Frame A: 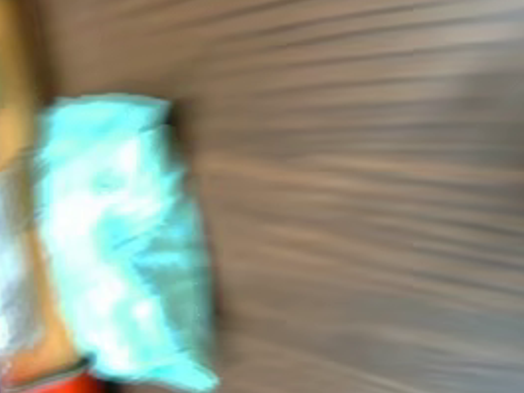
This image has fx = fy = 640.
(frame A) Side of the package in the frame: left.
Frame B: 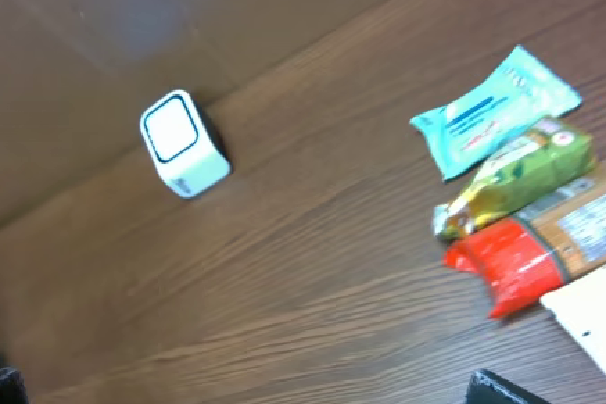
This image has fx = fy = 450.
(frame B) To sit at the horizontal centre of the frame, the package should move left.
